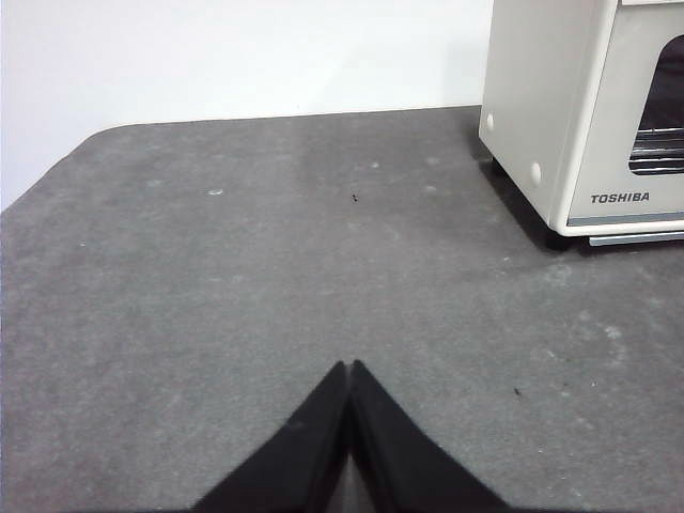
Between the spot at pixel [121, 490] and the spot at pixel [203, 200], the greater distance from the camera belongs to the spot at pixel [203, 200].
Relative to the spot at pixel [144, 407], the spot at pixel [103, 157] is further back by 32.0 cm.
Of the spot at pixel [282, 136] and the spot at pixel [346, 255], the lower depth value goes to the spot at pixel [346, 255].
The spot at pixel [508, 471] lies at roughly 22.8 cm from the camera.
